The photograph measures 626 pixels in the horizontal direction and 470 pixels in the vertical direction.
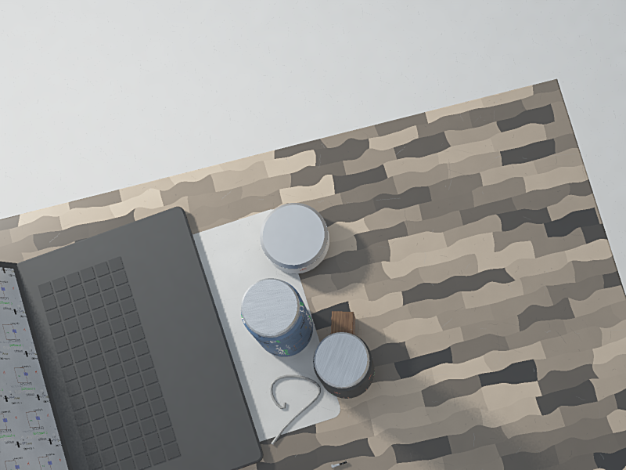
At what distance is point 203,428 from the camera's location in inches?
52.88

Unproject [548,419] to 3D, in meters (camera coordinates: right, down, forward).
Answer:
(0.282, 0.220, 1.320)

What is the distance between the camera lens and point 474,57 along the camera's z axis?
93.00 inches

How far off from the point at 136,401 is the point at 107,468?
86 millimetres

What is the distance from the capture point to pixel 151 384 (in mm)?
1363

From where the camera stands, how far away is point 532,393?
1.330 metres

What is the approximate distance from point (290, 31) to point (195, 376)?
1.227 metres

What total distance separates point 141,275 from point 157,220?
74 millimetres

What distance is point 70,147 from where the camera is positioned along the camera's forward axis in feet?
7.857

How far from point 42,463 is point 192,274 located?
28.9 cm

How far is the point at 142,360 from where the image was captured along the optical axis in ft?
4.495

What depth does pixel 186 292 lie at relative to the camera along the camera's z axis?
1.388 metres

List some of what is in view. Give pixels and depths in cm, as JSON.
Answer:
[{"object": "jar", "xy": [343, 365], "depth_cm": 125.7}, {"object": "can", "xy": [294, 238], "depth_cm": 136.9}]

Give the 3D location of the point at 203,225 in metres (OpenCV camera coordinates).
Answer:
(-0.141, -0.013, 1.421)

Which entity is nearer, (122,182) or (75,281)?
(75,281)

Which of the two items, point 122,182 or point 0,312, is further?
point 122,182

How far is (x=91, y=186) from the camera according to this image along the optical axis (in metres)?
2.368
